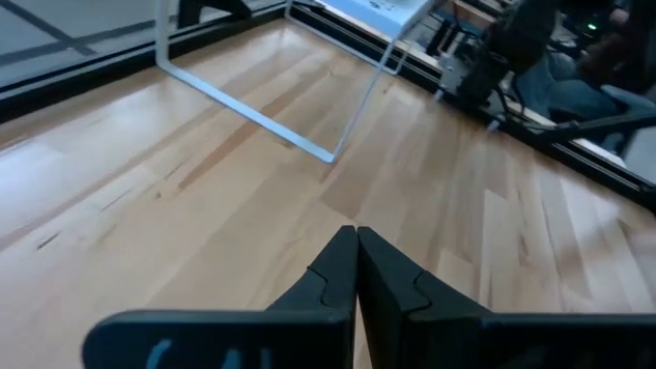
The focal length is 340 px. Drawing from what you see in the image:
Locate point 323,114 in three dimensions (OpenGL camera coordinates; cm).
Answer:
(-0.5, 8.8, -42.4)

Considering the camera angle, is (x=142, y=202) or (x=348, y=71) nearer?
(x=142, y=202)

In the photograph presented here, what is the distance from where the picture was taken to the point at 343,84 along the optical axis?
49.9 cm

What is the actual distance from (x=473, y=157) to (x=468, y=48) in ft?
0.734

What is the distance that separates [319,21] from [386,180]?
37.9 cm

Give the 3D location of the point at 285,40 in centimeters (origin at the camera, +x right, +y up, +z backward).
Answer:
(-6.8, 22.8, -53.4)

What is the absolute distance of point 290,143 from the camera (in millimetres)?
361

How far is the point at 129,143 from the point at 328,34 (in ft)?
1.425

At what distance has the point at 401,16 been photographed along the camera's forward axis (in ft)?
0.898

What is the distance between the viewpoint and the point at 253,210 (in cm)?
28.2

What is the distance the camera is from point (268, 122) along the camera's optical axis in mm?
370

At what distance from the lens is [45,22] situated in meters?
1.695

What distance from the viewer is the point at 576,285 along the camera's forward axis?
358 mm

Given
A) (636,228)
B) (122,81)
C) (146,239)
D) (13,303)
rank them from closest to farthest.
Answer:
1. (13,303)
2. (146,239)
3. (122,81)
4. (636,228)

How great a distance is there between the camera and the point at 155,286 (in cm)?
21.5

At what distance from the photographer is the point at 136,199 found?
0.253m

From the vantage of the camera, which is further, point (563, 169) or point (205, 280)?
point (563, 169)

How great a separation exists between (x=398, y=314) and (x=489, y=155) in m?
0.498

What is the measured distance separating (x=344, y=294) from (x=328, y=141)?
33.2cm

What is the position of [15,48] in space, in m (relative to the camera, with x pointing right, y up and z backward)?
(-1.396, 0.608, -1.496)

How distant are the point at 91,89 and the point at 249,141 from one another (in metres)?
0.152

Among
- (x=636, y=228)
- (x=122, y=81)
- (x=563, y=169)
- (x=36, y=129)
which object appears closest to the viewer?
(x=36, y=129)

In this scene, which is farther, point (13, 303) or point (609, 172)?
point (609, 172)
